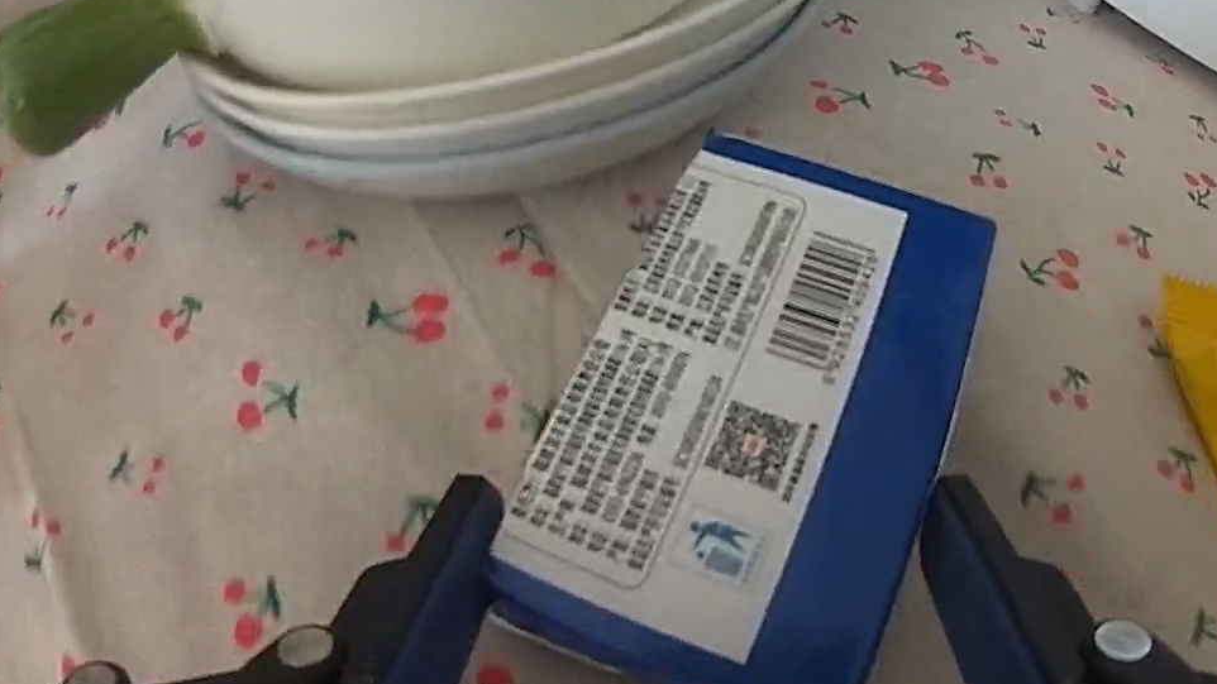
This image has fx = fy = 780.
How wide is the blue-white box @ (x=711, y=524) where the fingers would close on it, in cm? It's about 6 cm across.
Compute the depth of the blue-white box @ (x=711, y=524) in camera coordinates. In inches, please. Estimated at 4 in.
